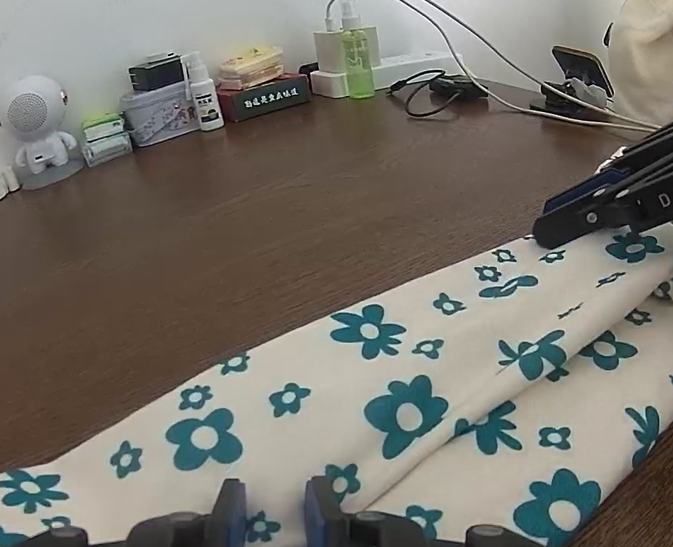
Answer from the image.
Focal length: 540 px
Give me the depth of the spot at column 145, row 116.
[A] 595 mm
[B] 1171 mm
A
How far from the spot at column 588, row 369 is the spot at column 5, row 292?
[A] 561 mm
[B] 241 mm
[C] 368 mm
C
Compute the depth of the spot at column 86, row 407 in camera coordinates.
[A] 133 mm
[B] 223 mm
B
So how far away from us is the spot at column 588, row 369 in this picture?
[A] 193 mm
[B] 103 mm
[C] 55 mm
A
